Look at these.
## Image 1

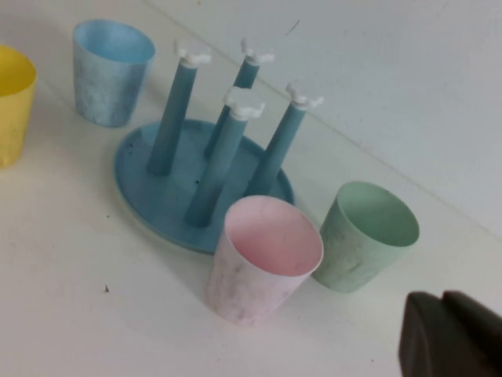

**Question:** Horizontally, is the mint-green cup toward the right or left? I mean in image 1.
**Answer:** Right

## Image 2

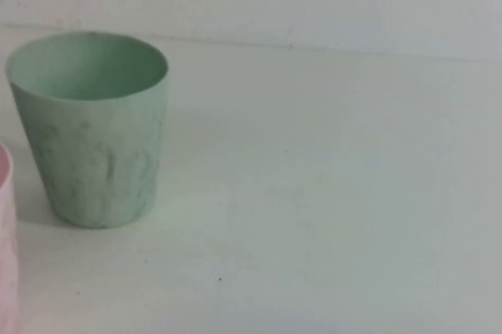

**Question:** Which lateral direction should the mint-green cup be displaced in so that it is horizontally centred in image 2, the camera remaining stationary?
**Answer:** Right

